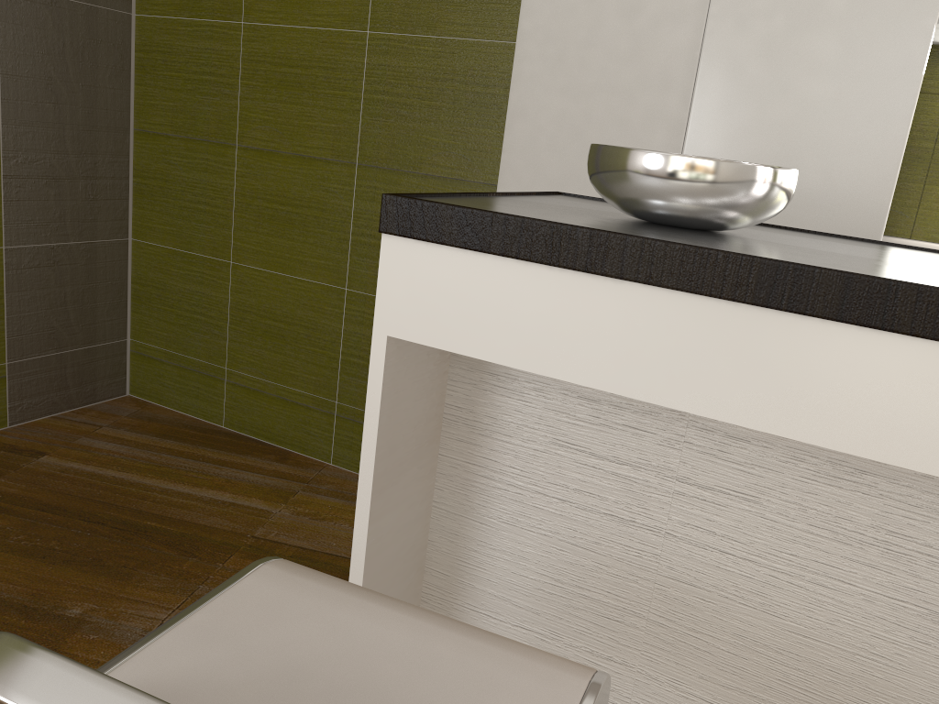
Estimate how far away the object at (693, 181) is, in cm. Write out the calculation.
Edge pixels: (587, 171), (792, 196)
True span: about 31.7 cm
Apparent span = sqrt((792 - 587)^2 + (196 - 171)^2) = 207 px
Focal length: about 810 px
Depth = focal length * true span / apparent span = 810 * 31.7 / 207 = 124.0 cm
